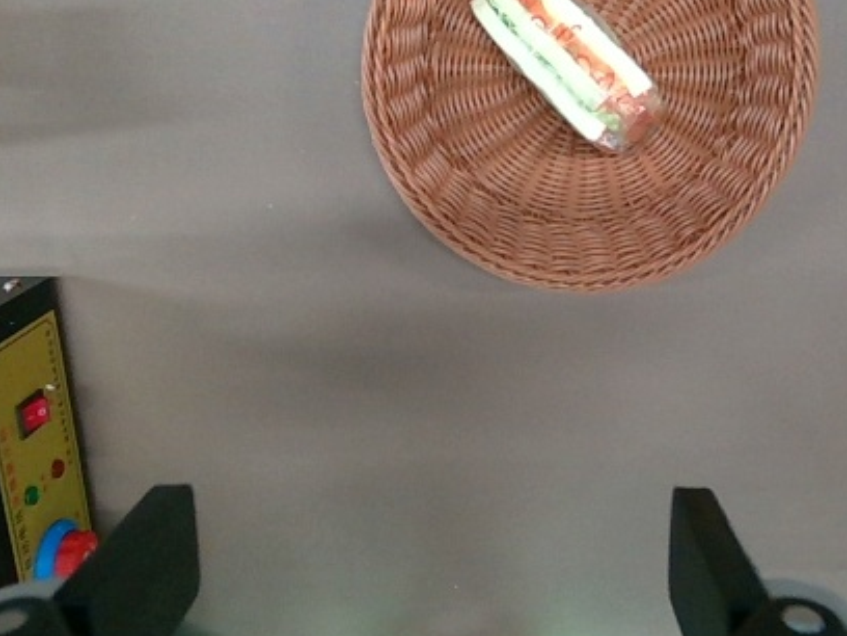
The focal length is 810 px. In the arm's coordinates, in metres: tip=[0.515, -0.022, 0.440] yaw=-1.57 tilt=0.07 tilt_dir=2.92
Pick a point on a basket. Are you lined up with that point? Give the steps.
Basket: pixel (455, 148)
Going straight down, the gripper lands at: (487, 178)
Offset right in the picture ≈ -0.022 m
Offset up in the picture ≈ 0.022 m
Picture right, in the arm's axes = (cos(yaw), sin(yaw)) = (cos(-1.57), sin(-1.57)) = (0.001, -1.000)
Picture up, in the arm's axes = (-sin(yaw), cos(yaw)) = (1.000, 0.001)
Move = offset right × picture right + offset up × picture up = -0.022 × (0.001, -1.000) + 0.022 × (1.000, 0.001) = (0.022, 0.022) m
New position = tip + move = (0.515, -0.022) + (0.022, 0.022) = (0.537, 0.000) m
Distance to move = √(0.022² + 0.022²) = 0.031 m
Lined up (within 0.02 m)? 0.031 ≥ 0.02, so no
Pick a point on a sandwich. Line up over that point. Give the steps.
Sandwich: pixel (567, 48)
Going straight down, the gripper lands at: (487, 178)
Offset right in the picture ≈ 0.050 m
Offset up in the picture ≈ 0.090 m
Picture right, in the arm's axes = (cos(yaw), sin(yaw)) = (cos(-1.57), sin(-1.57)) = (0.001, -1.000)
Picture up, in the arm's axes = (-sin(yaw), cos(yaw)) = (1.000, 0.001)
Move = offset right × picture right + offset up × picture up = 0.050 × (0.001, -1.000) + 0.090 × (1.000, 0.001) = (0.090, -0.050) m
New position = tip + move = (0.515, -0.022) + (0.090, -0.050) = (0.605, -0.072) m
Distance to move = √(0.090² + (-0.050)²) = 0.103 m
Lined up before the move (within 0.02 m)? 0.103 ≥ 0.02, so no
